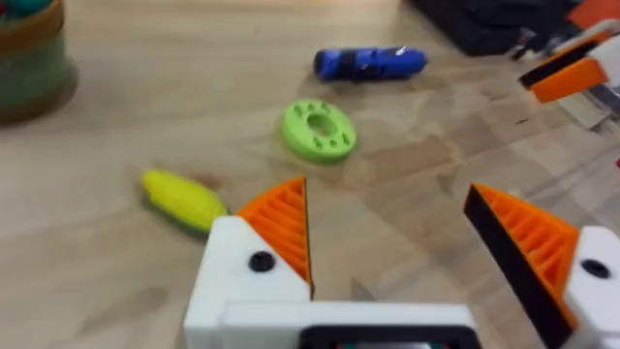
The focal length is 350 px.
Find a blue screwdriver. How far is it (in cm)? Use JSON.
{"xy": [369, 63], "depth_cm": 49.7}
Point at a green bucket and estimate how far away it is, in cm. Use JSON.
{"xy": [28, 59], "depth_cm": 26.0}
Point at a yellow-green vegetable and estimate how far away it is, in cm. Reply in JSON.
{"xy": [182, 200], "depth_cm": 28.2}
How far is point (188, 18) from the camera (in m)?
0.482
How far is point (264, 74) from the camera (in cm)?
46.4
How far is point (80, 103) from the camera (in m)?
0.337
